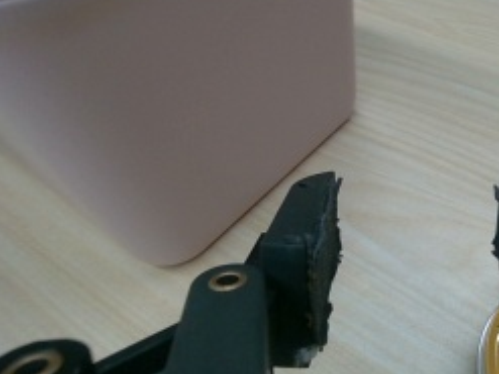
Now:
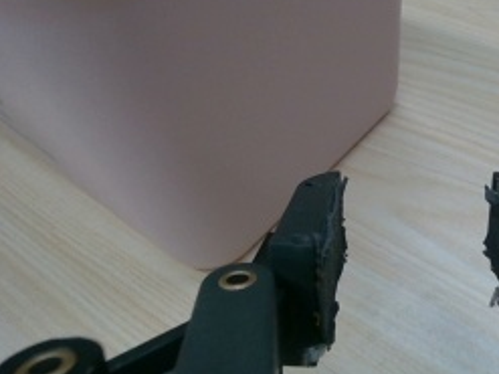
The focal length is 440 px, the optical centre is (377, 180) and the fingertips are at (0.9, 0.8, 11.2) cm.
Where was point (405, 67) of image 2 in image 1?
[363, 76]
